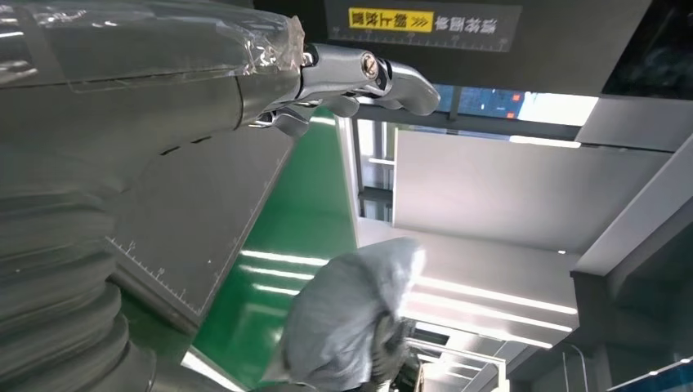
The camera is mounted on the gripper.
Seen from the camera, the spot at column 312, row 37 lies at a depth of 17.3 inches.
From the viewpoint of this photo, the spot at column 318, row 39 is 17.3 inches away.
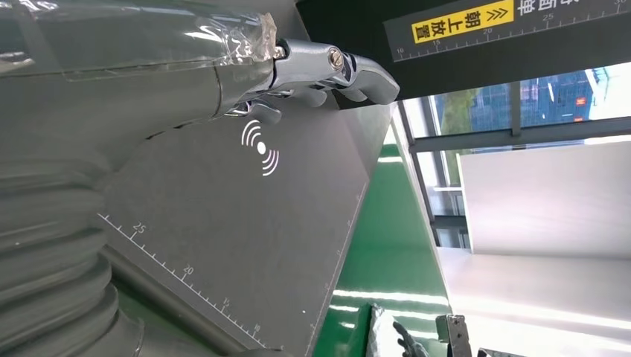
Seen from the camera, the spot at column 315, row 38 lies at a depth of 15.6 inches.
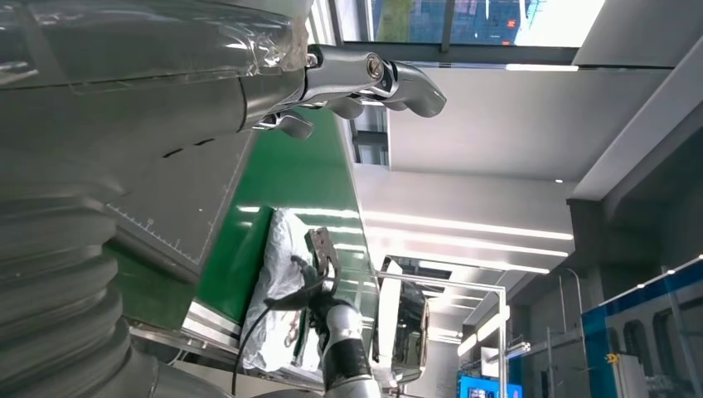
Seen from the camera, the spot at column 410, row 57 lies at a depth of 113.5 inches.
